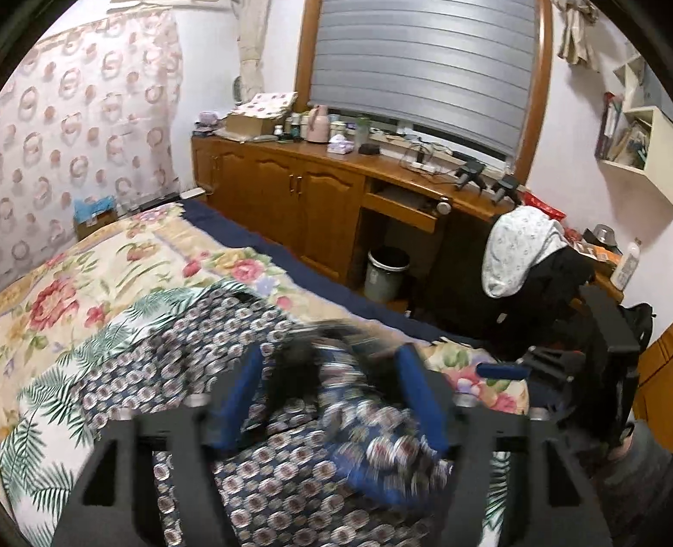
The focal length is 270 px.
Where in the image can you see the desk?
(609, 287)

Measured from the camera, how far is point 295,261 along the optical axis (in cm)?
90.0

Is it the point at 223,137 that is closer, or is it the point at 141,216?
the point at 141,216

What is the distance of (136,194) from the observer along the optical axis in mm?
1431

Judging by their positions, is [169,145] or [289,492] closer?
[289,492]

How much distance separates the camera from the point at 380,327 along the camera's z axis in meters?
0.698

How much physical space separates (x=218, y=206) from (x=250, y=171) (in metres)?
0.530

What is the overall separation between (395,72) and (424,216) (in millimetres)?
911

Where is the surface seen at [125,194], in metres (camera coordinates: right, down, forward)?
(-1.459, -0.567, 1.353)

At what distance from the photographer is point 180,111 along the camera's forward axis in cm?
144.2

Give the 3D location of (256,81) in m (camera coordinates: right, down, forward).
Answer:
(-0.570, -1.411, 1.497)

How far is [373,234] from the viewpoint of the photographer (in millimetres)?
1437

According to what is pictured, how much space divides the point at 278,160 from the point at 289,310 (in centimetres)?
98.5

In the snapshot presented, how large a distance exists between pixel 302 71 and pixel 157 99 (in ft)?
3.347

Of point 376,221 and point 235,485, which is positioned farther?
point 376,221

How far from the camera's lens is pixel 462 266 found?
0.667 metres

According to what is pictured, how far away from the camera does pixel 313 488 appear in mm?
158

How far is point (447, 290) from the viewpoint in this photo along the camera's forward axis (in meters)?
0.755

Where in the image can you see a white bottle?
(625, 263)
